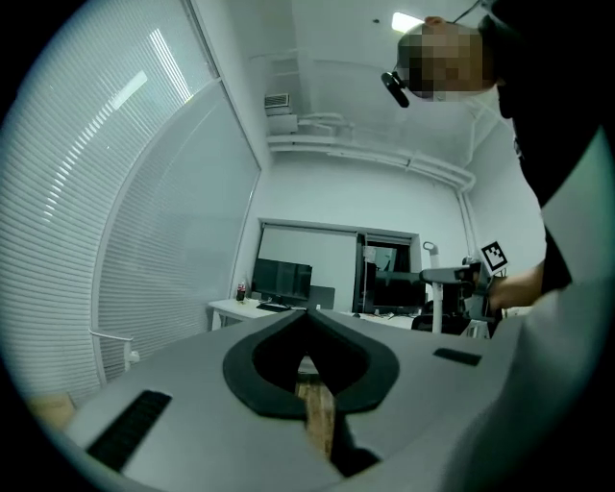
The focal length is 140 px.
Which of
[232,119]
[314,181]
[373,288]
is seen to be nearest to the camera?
[232,119]

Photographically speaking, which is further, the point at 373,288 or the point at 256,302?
the point at 373,288

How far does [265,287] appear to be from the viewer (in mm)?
1405

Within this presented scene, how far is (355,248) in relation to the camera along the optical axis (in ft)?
5.693

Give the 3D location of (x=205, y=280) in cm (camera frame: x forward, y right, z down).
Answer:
(97.4, -77.7, 28.9)

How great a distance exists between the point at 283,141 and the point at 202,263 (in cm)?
169.2

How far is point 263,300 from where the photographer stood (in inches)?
56.82

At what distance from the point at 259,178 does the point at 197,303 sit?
1.490 meters

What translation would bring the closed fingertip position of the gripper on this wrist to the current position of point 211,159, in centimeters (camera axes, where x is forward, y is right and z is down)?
(75.9, -69.6, -67.1)

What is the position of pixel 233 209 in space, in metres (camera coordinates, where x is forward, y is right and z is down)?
(1.262, -0.681, -0.310)

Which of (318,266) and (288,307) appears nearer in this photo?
(288,307)

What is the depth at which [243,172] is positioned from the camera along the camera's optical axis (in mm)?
1322

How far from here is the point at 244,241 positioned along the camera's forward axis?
150.3 cm

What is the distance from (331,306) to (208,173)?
5.197 ft

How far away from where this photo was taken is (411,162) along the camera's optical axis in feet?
5.129

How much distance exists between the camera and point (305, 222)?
5.724 feet

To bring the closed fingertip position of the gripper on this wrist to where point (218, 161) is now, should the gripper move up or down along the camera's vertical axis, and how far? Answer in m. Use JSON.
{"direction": "up", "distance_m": 0.688}

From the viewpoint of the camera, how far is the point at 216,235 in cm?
107.9

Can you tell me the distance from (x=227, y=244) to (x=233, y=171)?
66.9cm

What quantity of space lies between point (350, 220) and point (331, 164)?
916 millimetres

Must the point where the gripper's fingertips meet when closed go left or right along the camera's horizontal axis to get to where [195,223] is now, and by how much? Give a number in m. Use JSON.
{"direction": "left", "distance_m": 0.753}

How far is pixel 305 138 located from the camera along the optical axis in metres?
1.585

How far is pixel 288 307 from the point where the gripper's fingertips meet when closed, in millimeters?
1353

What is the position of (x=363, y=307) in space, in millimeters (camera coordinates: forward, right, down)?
(1499, 658, 739)

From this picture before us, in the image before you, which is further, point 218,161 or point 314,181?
point 314,181

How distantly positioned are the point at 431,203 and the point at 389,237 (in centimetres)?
91.6

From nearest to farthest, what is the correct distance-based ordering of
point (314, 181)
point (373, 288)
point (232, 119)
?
point (232, 119)
point (373, 288)
point (314, 181)
